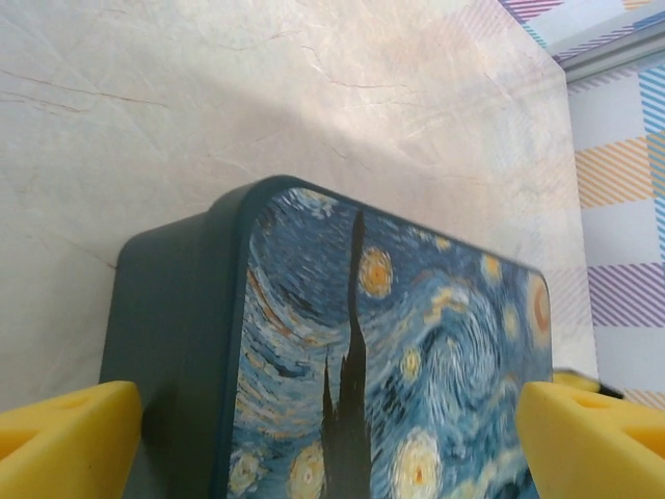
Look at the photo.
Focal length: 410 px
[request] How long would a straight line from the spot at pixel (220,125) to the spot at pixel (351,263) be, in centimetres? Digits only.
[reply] 9.6
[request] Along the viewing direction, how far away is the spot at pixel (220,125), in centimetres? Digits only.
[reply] 16.2
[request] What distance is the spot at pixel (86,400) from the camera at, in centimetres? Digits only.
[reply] 7.9
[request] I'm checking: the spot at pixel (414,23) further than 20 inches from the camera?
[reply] no
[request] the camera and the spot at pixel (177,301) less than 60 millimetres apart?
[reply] no
